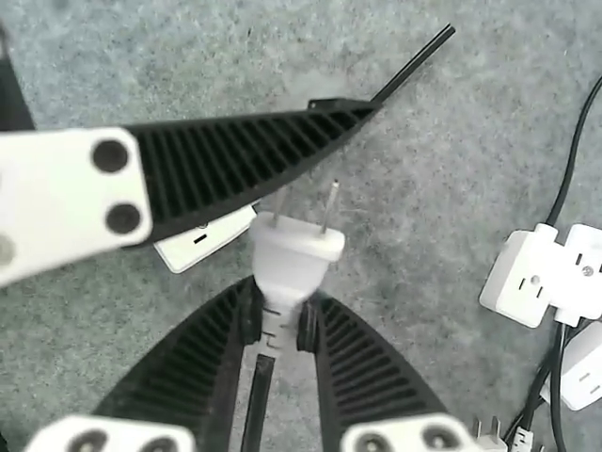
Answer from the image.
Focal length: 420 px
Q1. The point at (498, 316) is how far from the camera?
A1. 251 millimetres

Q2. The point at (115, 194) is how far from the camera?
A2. 68 millimetres

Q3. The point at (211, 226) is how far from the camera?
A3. 203 millimetres

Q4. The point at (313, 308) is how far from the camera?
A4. 114 millimetres

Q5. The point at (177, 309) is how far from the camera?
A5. 224 millimetres

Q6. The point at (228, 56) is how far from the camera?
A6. 216 millimetres

